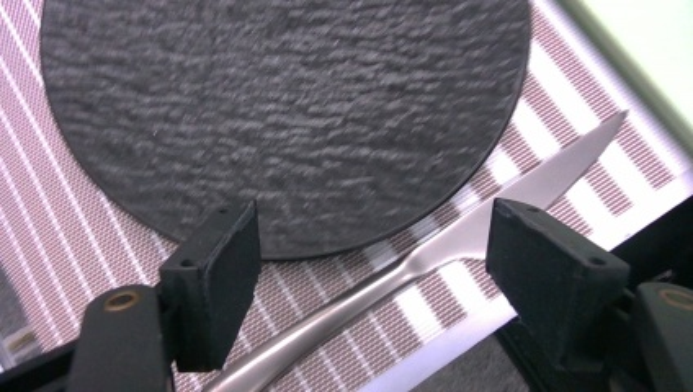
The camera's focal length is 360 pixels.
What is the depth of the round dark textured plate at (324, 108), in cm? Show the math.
Real span ≈ 18.0 cm
Edge pixels: (61, 129), (502, 129)
Span in pixels = 502 - 61 = 441 px
Depth = focal length * real span / span in pixels = 360 * 18.0 / 441 = 14.7 cm
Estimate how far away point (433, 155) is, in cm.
14.2
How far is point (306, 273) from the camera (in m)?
0.154
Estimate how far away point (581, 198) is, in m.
0.157
